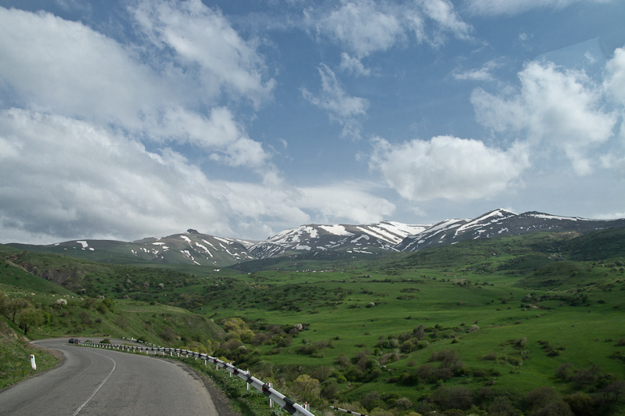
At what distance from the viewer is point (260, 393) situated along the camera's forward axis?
50.4ft

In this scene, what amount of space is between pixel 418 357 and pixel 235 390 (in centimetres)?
5242

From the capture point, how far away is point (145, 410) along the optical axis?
11773mm

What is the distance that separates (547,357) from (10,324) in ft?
276

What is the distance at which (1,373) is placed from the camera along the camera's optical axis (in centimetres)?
1783

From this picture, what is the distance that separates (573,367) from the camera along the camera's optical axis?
48.8m

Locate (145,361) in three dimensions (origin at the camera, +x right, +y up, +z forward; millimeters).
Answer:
(-14672, -13472, 29281)

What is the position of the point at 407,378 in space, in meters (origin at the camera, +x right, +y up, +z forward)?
(14.03, -25.13, 49.12)

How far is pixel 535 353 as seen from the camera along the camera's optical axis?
56.7 m

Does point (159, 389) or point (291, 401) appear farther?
point (159, 389)

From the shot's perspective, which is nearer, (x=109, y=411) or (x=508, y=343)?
(x=109, y=411)

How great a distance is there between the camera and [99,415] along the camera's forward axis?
10.9 meters

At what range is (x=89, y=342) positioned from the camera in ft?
185

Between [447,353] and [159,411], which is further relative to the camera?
[447,353]

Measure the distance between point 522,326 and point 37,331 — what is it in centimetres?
10100

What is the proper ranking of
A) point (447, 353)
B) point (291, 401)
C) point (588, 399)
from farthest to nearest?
1. point (447, 353)
2. point (588, 399)
3. point (291, 401)

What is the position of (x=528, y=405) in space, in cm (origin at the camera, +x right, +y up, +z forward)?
(2476, -2265, 3831)

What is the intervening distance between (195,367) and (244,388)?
35.8 feet

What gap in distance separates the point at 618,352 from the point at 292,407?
64799 mm

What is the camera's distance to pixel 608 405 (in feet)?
117

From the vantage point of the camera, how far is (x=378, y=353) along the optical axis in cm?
7025

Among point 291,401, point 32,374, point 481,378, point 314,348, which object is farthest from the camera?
point 314,348

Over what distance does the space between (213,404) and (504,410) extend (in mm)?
38021
